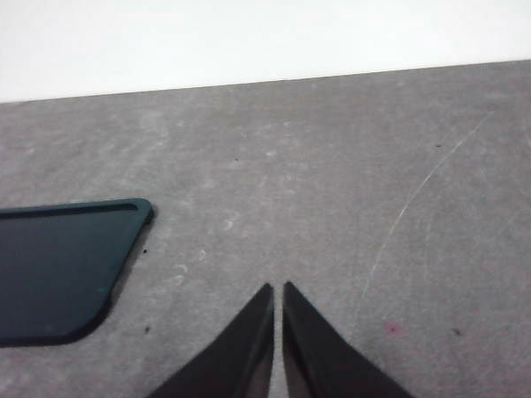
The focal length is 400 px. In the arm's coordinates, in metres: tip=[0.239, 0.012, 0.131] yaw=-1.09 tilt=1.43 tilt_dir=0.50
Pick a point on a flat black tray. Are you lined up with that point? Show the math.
Flat black tray: pixel (50, 268)
Going straight down, the gripper lands: below the picture
Gap right in the picture ≈ -0.198 m
Gap up in the picture ≈ 0.159 m
Picture right, in the arm's axes = (cos(yaw), sin(yaw)) = (cos(-1.09), sin(-1.09)) = (0.462, -0.887)
Picture up, in the arm's axes = (-sin(yaw), cos(yaw)) = (0.887, 0.462)
Move = gap right × picture right + gap up × picture up = -0.198 × (0.462, -0.887) + 0.159 × (0.887, 0.462) = (0.050, 0.249) m
Goal = tip + move = (0.239, 0.012) + (0.050, 0.249) = (0.289, 0.261) m
Length of the move = √(0.050² + 0.249²) = 0.254 m
Lined up (within 0.02 m)? 0.254 ≥ 0.02, so no
